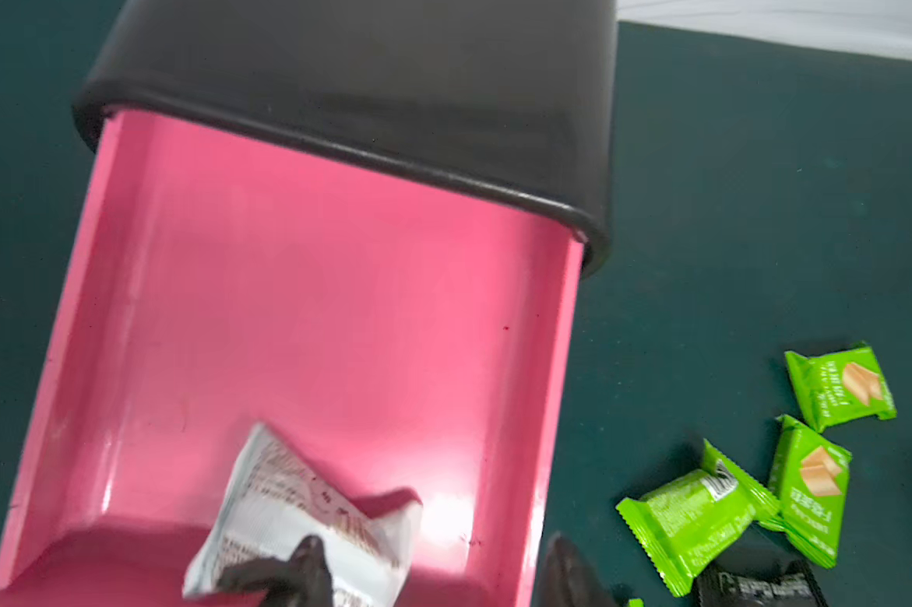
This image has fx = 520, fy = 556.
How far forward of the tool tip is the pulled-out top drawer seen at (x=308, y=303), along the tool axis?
11.7 cm

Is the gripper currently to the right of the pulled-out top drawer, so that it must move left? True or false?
True

